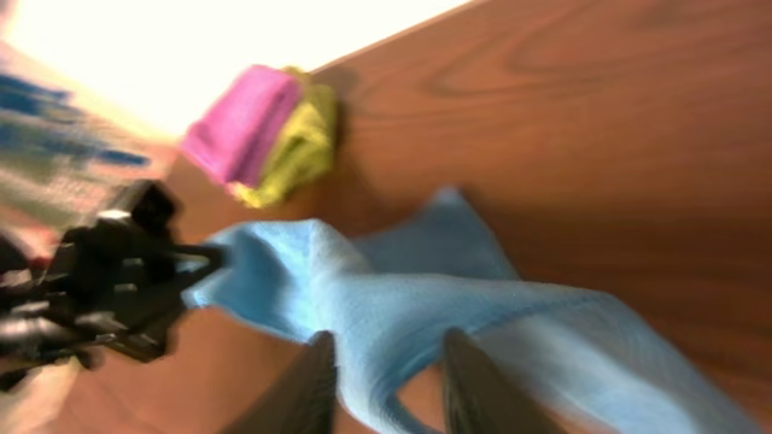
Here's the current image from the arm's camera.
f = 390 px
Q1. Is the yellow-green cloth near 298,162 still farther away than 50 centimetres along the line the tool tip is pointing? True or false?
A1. false

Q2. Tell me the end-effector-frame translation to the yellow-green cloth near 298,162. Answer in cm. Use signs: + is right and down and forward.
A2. [-10.1, 6.3, 37.3]

